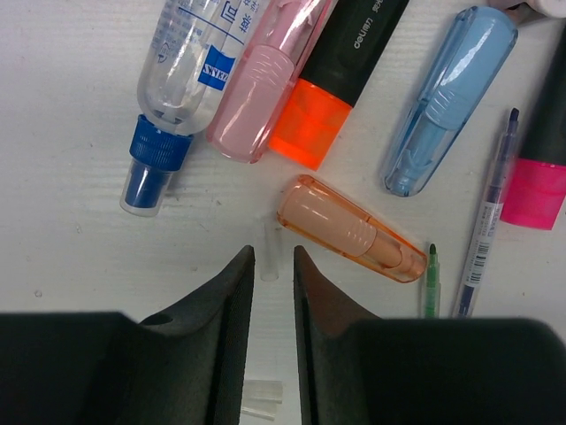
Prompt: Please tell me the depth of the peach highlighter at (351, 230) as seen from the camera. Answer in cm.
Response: Roughly 16.6 centimetres

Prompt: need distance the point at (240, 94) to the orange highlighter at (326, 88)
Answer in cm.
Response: Roughly 3.6 centimetres

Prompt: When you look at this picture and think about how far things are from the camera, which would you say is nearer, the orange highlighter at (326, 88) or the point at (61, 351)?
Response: The point at (61, 351)

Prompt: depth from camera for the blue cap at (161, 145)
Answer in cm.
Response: Roughly 13.8 centimetres

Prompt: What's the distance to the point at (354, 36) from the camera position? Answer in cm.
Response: Roughly 13.7 centimetres

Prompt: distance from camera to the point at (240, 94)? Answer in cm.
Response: Roughly 14.3 centimetres

